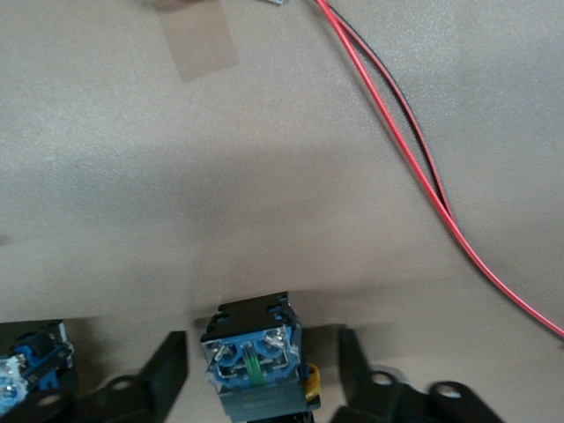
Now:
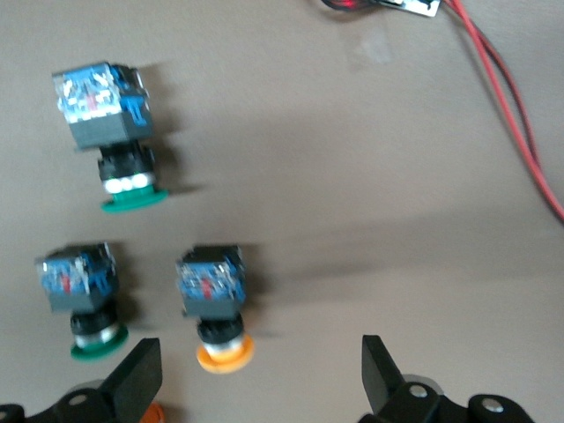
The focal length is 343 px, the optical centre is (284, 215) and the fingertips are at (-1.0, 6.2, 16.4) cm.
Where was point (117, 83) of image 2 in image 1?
out of view
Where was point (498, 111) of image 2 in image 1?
[389, 136]
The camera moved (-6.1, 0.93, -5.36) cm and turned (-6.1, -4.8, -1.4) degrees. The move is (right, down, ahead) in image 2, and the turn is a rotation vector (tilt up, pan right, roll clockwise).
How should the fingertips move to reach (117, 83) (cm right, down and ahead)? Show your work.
In image 1: out of view, so can't triangulate
Estimated depth ≈ 17.8 cm
Right of the camera = (x − centre x) × depth ÷ focal length = (117 − 284) × 17.8 ÷ 343 = -8.7 cm
Down from the camera = (y − centre y) × depth ÷ focal length = (83 − 215) × 17.8 ÷ 343 = -6.9 cm
From the fingertips = (right, down, depth) − fingertips = (-8.7, -6.9, 17.8) − (-1.0, 6.2, 16.4) = (-7.7, -13.1, 1.4) cm
Between the fingers? no
